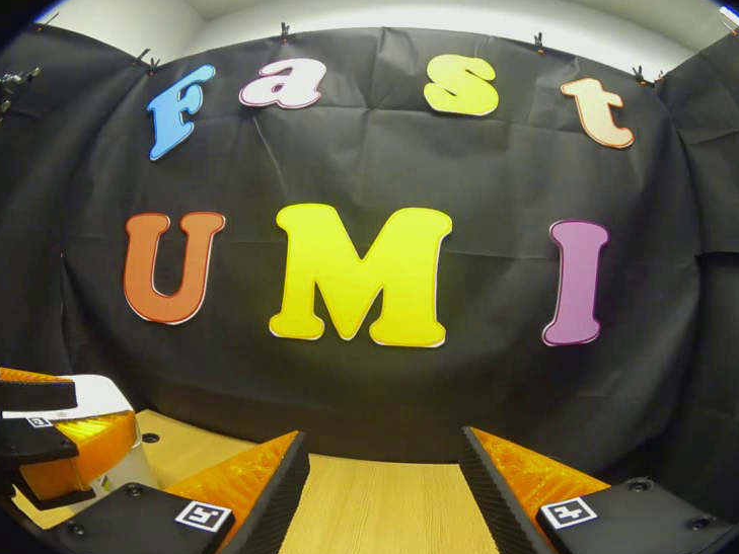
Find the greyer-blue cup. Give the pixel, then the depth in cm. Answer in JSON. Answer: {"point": null, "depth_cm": null}
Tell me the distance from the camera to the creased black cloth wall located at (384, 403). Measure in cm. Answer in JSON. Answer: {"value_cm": 64.4}
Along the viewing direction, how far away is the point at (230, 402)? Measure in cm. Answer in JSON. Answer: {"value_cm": 68.0}
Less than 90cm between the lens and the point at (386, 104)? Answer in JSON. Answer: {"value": true}
